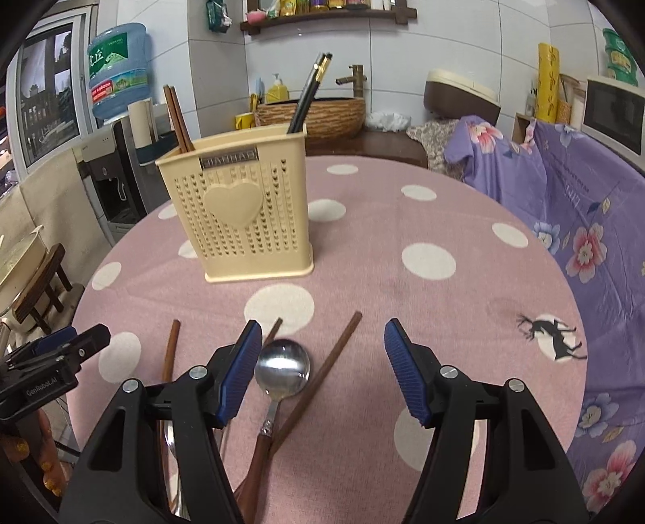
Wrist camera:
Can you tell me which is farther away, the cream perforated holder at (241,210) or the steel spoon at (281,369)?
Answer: The cream perforated holder.
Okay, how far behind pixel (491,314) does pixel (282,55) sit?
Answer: Around 617 millimetres.
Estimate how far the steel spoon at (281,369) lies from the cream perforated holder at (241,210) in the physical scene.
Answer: Around 144 millimetres.
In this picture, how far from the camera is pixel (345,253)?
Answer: Around 306 millimetres.
